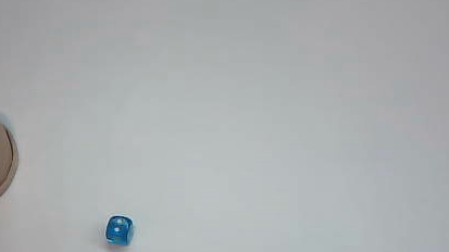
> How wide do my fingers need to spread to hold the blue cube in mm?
14
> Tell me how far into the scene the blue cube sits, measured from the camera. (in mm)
251
